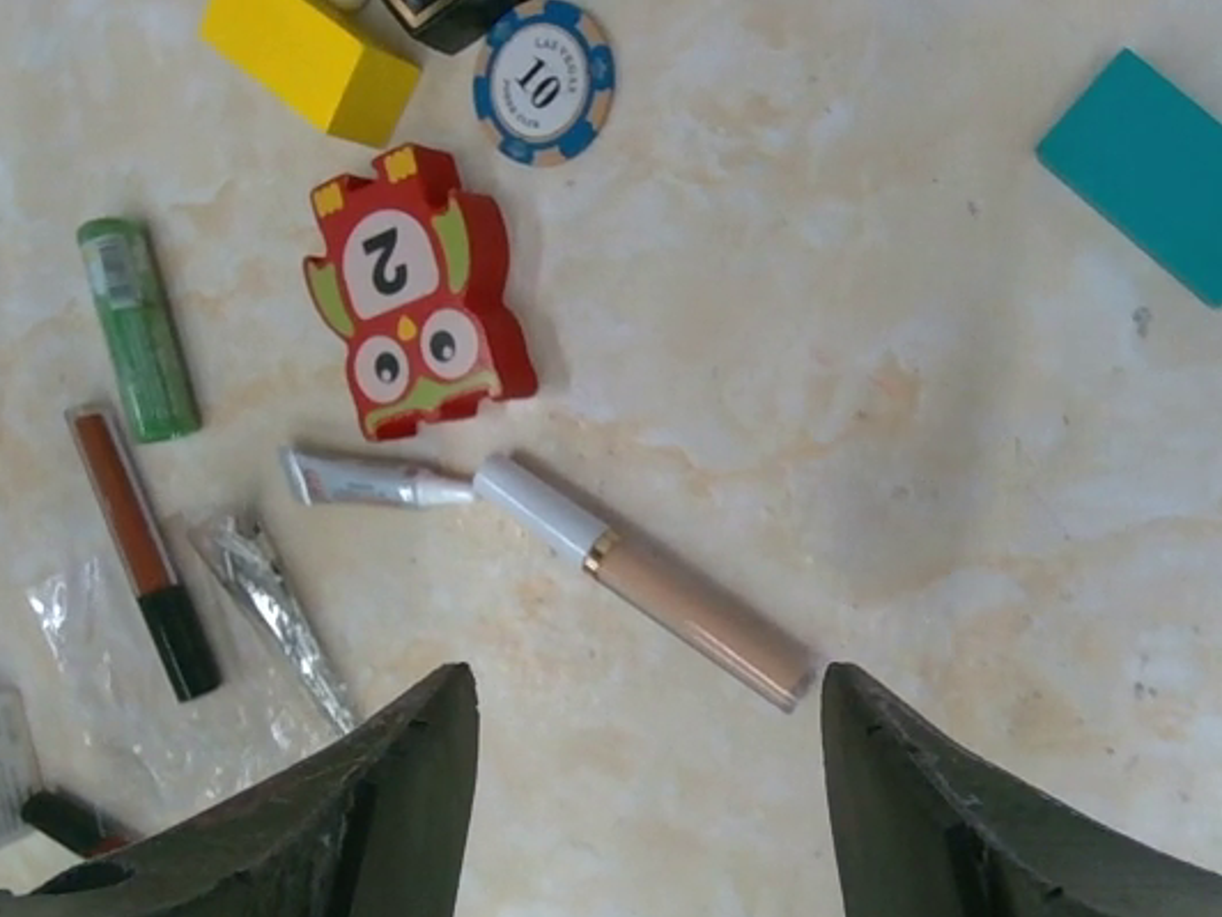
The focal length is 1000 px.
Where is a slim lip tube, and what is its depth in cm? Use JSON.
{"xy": [164, 600], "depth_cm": 32.8}
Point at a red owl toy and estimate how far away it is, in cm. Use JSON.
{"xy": [407, 274], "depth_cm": 25.9}
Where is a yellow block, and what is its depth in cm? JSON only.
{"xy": [285, 37], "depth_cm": 25.2}
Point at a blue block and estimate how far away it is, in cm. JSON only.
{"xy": [1179, 182], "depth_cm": 19.6}
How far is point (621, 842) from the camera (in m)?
0.29
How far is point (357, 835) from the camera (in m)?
0.09
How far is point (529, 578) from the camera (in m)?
0.28
